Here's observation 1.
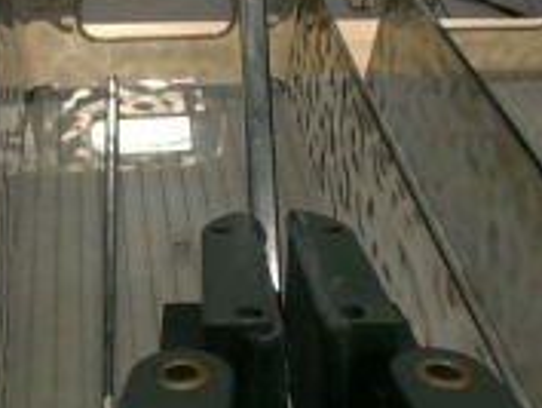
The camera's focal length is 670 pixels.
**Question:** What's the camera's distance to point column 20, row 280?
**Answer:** 0.28 meters.

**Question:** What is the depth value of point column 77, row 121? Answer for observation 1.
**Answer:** 0.36 meters.

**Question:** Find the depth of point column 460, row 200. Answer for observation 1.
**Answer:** 0.32 meters.

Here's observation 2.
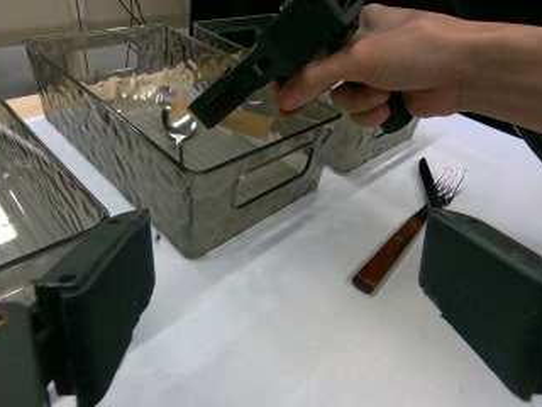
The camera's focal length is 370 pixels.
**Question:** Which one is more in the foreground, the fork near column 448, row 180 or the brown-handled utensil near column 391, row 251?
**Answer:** The brown-handled utensil.

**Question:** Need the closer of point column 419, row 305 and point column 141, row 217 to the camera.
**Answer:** Point column 141, row 217.

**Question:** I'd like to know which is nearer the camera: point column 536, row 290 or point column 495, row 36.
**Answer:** Point column 536, row 290.

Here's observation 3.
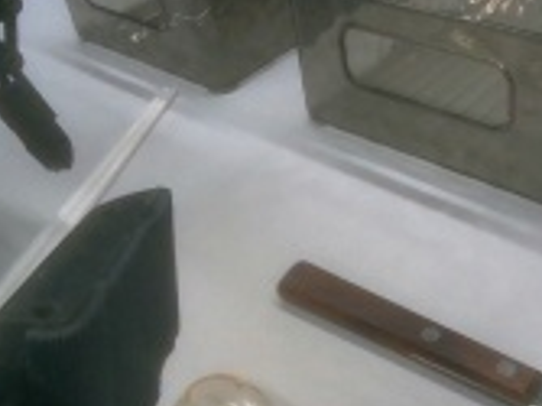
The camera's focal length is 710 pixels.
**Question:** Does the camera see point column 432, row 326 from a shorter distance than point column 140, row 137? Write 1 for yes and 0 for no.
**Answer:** 1

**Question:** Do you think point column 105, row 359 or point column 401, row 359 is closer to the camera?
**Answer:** Point column 105, row 359.

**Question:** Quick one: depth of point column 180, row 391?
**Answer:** 0.24 meters.

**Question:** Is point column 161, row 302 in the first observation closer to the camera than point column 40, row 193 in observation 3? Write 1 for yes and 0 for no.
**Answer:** 1

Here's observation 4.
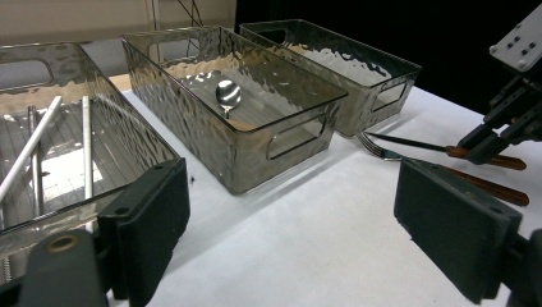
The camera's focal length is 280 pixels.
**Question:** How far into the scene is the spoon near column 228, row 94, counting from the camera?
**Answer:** 0.38 meters.

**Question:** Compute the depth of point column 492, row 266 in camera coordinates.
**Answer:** 0.07 meters.

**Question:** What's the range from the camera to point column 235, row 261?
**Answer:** 0.22 meters.

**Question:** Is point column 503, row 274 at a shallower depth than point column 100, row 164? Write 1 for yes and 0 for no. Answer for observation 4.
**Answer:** 1

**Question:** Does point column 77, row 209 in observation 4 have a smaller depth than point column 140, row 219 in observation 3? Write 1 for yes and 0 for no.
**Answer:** 0

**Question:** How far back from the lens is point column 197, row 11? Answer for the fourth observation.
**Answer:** 1.61 meters.

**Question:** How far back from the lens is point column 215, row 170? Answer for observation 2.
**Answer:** 0.22 meters.

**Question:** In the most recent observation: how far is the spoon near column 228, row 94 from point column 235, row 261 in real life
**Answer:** 0.24 meters.

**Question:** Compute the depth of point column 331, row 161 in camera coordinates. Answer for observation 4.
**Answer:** 0.33 meters.

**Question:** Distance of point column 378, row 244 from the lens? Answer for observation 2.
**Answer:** 0.30 meters.

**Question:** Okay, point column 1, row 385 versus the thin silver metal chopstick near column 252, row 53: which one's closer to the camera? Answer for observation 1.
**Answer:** The thin silver metal chopstick near column 252, row 53.

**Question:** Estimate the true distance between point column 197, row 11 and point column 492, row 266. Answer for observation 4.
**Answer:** 1.83 meters.

